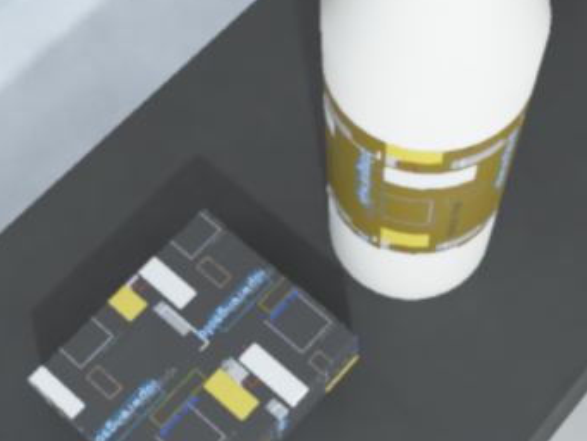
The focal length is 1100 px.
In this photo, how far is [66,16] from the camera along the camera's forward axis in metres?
0.574

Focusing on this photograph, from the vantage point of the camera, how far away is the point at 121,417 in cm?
35.7

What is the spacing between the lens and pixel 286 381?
359 mm

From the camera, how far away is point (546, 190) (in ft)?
1.353

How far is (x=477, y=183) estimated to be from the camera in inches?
12.56
